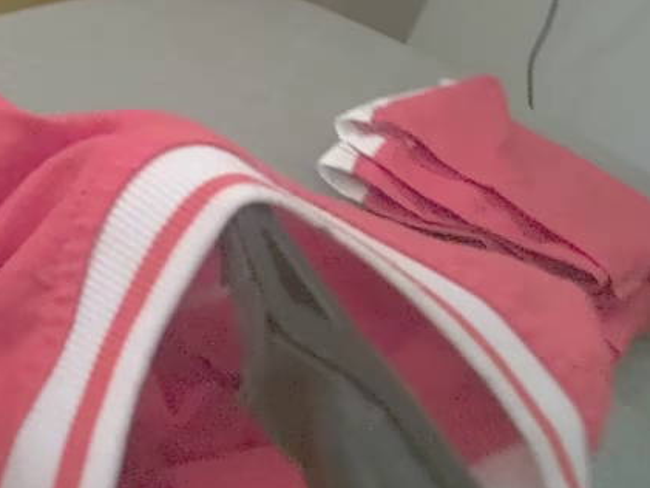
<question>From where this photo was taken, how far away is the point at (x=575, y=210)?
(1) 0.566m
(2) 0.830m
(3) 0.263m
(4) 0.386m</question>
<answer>(4)</answer>
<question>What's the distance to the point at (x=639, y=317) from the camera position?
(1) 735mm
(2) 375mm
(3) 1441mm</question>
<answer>(2)</answer>
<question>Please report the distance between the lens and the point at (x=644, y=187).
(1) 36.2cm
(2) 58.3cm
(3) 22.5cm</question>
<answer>(2)</answer>
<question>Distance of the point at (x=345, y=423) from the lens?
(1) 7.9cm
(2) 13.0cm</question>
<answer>(1)</answer>
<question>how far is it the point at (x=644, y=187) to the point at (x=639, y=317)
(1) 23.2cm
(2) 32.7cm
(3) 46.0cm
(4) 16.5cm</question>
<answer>(1)</answer>
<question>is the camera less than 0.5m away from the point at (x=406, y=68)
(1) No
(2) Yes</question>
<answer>(1)</answer>
